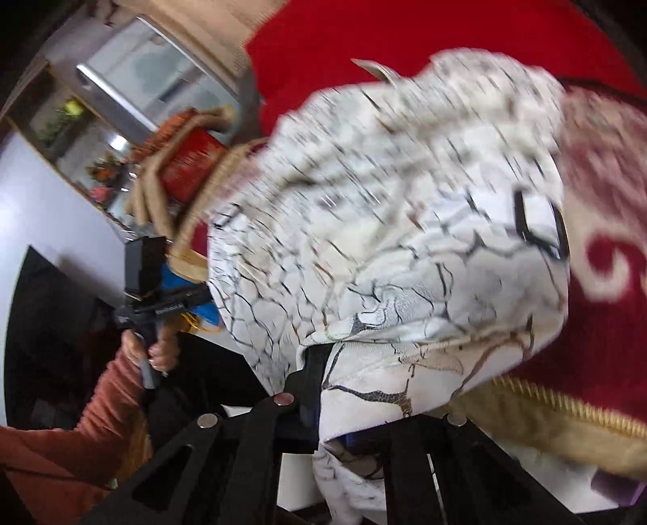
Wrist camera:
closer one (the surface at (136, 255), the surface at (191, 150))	surface at (136, 255)
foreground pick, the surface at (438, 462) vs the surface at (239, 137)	surface at (438, 462)
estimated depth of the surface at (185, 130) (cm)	65
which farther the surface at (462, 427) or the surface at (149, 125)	surface at (149, 125)
